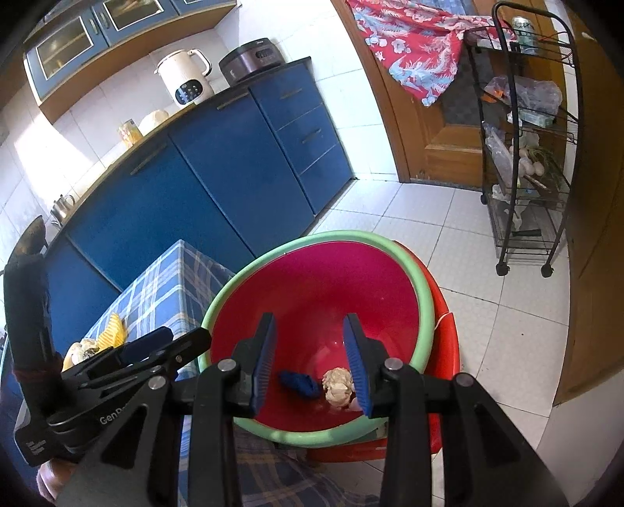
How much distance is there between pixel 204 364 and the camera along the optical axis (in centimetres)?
21.2

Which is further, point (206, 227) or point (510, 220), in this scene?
point (206, 227)

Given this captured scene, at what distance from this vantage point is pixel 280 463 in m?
0.214

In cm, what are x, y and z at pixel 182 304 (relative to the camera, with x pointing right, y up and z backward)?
(-18.0, -6.5, -30.0)

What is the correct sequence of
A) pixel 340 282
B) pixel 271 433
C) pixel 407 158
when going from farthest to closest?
pixel 407 158
pixel 340 282
pixel 271 433

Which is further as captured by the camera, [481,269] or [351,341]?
[481,269]

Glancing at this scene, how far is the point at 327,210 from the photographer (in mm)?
1294

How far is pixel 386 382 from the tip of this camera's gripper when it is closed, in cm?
6.3

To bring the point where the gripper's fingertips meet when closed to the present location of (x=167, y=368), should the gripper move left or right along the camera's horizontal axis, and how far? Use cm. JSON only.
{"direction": "left", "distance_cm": 8.8}

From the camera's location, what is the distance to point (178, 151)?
658 millimetres

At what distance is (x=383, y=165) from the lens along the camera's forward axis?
3.958 feet

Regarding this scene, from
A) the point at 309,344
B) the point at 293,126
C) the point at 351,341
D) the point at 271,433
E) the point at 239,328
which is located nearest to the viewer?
the point at 351,341

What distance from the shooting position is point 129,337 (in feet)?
0.983

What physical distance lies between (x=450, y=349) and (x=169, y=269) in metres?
0.448

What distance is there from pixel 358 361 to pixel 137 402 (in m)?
0.082

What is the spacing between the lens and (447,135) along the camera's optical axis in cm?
83.8

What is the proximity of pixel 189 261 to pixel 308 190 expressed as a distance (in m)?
0.822

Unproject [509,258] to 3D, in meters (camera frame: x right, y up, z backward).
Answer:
(0.731, 0.000, -0.657)

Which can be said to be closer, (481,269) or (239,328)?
(239,328)

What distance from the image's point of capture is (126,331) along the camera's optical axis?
313 mm

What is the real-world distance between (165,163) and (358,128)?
0.937m

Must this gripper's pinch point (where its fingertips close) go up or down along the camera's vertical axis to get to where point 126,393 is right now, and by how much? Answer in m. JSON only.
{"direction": "down", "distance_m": 0.031}

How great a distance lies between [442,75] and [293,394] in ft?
3.093

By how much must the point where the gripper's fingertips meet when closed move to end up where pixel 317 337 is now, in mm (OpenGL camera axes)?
(12, -107, -287)

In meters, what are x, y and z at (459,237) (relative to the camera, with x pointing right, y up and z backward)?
(0.596, 0.082, -0.825)

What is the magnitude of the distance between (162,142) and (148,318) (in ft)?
1.985

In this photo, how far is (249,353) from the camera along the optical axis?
86mm
